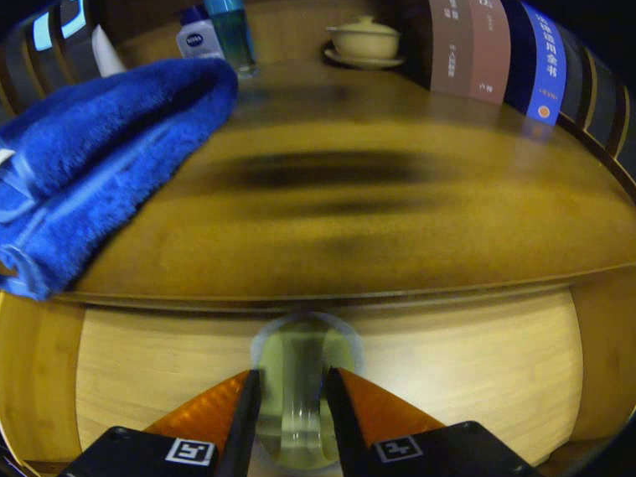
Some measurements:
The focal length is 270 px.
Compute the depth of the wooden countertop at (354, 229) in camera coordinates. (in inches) 4.1 inches
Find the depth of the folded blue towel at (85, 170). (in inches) 3.3 inches
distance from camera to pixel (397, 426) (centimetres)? 6.7 centimetres
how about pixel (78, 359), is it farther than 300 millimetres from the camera no
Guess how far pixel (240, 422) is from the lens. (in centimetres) 7.1 centimetres
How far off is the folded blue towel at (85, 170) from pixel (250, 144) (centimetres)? 9.1 centimetres
